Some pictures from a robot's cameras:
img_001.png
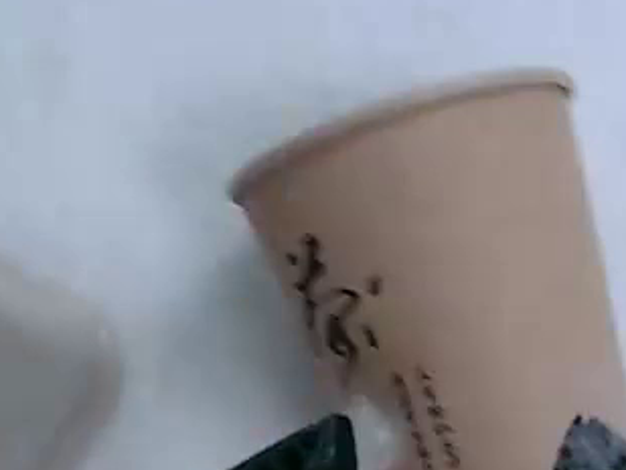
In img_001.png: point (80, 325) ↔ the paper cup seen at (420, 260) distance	10.1 centimeters
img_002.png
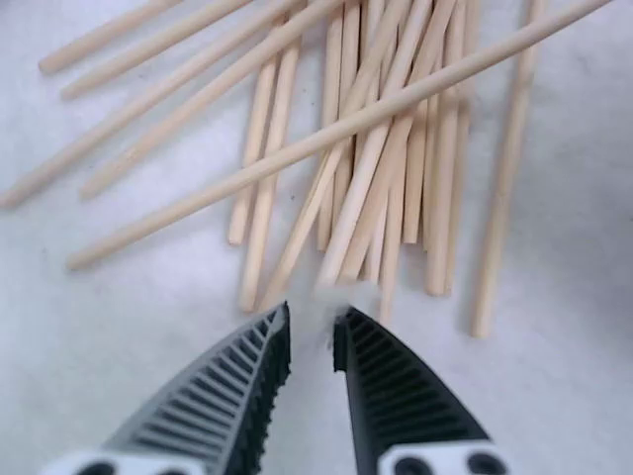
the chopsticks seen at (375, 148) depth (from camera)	13.4 centimeters
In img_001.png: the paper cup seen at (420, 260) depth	15.7 centimeters
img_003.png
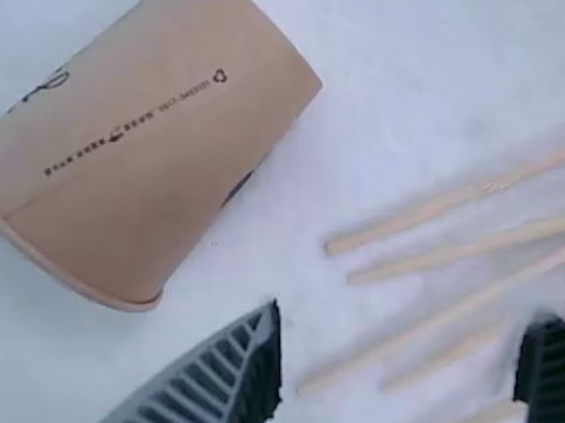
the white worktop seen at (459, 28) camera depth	19.7 centimeters
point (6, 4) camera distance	23.0 centimeters
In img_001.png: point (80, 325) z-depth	22.4 centimeters
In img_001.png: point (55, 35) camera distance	23.7 centimeters
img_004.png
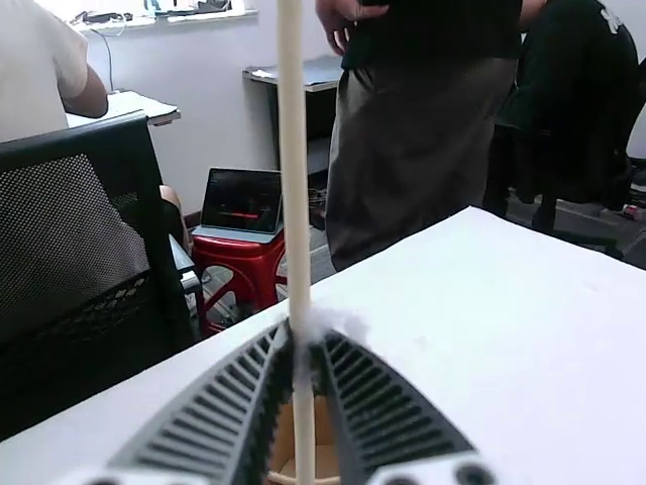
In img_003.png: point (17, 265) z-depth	23.9 centimeters
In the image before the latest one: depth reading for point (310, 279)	21.6 centimeters
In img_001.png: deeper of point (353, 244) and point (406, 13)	point (406, 13)
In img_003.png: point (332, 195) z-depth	21.1 centimeters
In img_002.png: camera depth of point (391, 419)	8.7 centimeters
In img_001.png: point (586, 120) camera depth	23.0 centimeters
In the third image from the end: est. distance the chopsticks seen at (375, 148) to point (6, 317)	13.9 centimeters
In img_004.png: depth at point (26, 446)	39.2 centimeters
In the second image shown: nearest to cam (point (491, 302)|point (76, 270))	point (491, 302)
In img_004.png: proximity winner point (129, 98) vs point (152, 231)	point (152, 231)
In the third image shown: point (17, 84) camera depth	23.2 centimeters
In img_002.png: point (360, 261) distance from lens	13.5 centimeters
